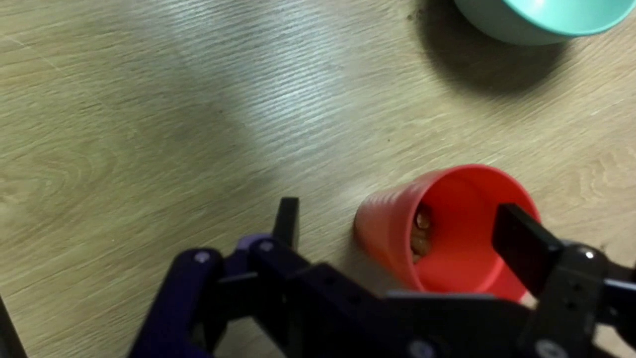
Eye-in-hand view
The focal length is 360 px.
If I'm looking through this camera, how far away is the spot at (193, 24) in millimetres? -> 261 millimeters
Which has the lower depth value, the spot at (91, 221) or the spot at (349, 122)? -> The spot at (91, 221)
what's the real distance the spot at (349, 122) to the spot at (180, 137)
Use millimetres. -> 123 millimeters
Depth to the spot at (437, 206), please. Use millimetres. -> 254 millimeters
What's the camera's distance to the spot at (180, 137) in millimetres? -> 254 millimeters
